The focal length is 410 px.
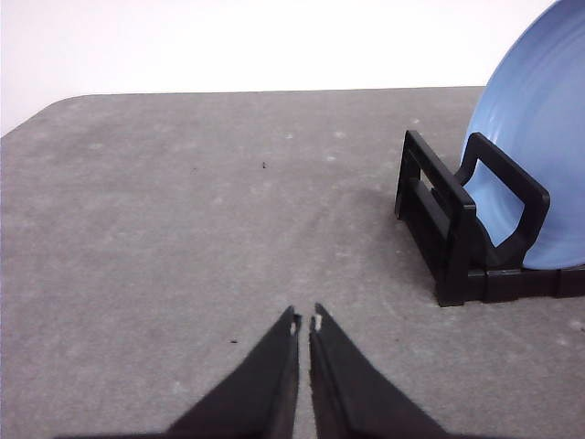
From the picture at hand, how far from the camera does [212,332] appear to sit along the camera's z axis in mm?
262

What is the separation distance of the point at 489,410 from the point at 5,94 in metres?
0.820

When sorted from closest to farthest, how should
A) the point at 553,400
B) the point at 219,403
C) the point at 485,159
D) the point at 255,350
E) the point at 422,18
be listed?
the point at 219,403, the point at 255,350, the point at 553,400, the point at 485,159, the point at 422,18

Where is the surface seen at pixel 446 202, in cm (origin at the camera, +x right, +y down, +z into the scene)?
(9.0, -1.0, 26.3)

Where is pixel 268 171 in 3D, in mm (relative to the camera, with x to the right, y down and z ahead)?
(-39, -52, 451)

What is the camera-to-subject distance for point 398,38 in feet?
2.157

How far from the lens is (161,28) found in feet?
2.120

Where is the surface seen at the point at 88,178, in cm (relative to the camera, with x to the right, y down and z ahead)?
(-22.8, -4.2, 44.0)

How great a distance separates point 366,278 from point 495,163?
0.410 feet

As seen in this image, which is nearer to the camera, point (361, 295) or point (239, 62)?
point (361, 295)

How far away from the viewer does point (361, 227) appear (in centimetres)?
36.1

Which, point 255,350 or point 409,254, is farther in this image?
point 409,254

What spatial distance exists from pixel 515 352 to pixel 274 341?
0.675 feet

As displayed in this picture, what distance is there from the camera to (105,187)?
0.424 meters

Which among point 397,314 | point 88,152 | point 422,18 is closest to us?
point 397,314

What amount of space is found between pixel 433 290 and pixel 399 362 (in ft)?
0.232

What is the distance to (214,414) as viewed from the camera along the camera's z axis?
72 millimetres

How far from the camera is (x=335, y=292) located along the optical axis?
293mm

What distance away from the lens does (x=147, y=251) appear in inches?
13.10

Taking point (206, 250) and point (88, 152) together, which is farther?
point (88, 152)

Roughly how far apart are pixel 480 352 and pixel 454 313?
3.2cm

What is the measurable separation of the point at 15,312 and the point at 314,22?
557mm

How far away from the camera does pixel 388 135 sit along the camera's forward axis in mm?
533
